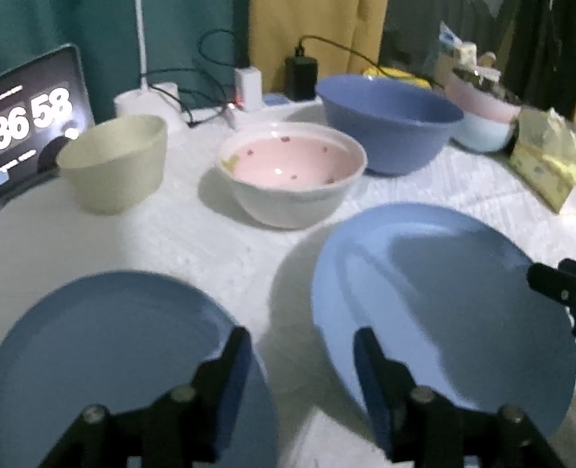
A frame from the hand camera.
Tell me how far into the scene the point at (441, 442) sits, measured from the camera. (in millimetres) 52 mm
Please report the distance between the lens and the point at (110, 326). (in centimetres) 17.3 cm
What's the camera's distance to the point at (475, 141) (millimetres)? 359 mm
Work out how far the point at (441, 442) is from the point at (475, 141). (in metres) 0.421 m
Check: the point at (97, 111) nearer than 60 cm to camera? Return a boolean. true
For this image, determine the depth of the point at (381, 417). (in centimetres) 7.2 cm
